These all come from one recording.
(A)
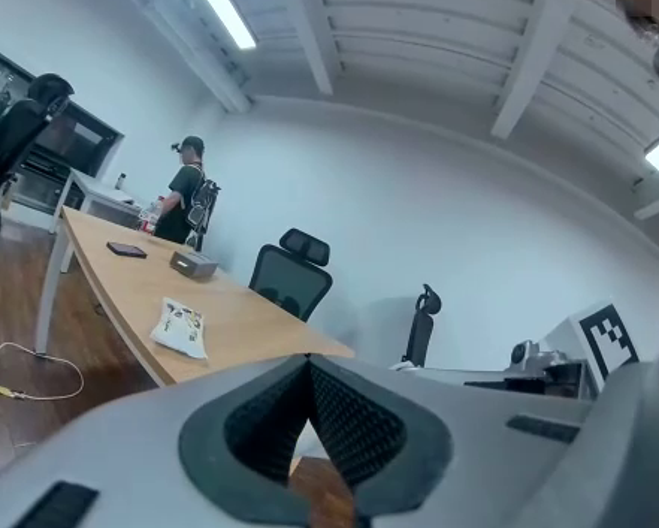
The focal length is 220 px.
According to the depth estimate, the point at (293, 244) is 1.51 m from the camera.
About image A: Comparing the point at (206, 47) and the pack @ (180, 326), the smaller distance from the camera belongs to the pack @ (180, 326).
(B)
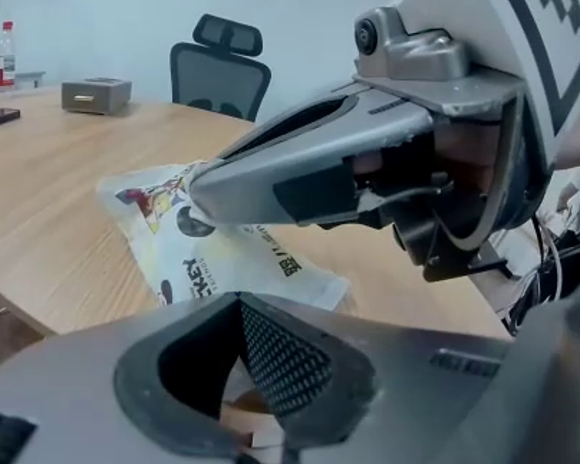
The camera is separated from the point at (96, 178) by 0.16 m.
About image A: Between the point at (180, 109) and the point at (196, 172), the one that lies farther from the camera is the point at (180, 109).
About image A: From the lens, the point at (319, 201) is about 2.02 m away.
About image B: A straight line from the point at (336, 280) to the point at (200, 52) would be 1.14 m long.
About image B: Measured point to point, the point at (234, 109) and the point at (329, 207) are 1.11 m apart.
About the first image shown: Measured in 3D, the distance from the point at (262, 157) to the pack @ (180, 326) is 2.28 m.
